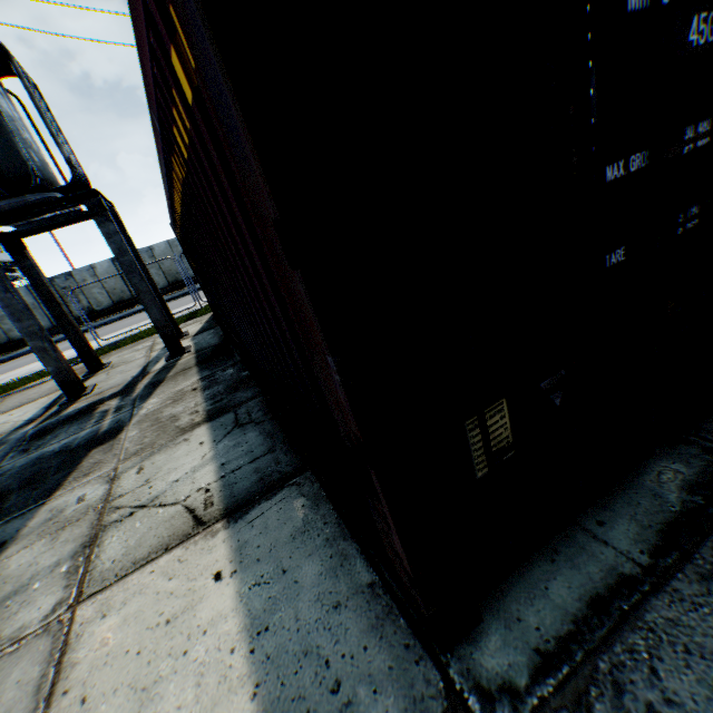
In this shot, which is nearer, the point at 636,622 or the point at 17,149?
the point at 636,622

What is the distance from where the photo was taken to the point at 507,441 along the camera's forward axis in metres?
1.57

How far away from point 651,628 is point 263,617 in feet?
6.16

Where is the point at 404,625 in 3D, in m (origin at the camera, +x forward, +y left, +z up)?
(1.78, -0.24, -1.34)

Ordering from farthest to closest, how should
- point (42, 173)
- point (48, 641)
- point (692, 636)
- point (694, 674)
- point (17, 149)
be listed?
point (42, 173)
point (17, 149)
point (48, 641)
point (692, 636)
point (694, 674)

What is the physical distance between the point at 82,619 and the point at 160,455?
192 centimetres

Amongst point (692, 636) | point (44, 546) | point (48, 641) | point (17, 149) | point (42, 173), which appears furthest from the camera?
point (42, 173)

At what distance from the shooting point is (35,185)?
6.34 metres

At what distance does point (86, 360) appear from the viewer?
9.33 m

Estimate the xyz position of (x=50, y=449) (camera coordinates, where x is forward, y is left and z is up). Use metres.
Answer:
(5.41, 4.64, -1.41)

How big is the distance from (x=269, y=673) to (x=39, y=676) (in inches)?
60.6

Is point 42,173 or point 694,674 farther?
point 42,173

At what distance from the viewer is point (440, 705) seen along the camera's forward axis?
1.47 m

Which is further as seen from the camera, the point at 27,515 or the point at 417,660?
the point at 27,515

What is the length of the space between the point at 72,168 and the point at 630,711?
33.0 ft

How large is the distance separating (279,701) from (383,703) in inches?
19.8

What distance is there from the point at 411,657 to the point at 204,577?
1.50 meters

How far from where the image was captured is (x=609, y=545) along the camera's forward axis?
182 centimetres

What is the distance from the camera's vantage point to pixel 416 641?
170 centimetres

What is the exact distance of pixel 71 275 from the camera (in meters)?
22.9

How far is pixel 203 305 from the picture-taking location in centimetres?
1473

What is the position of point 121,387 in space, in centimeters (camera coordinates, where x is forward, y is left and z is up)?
(734, 483, -63)

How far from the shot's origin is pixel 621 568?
1713 millimetres
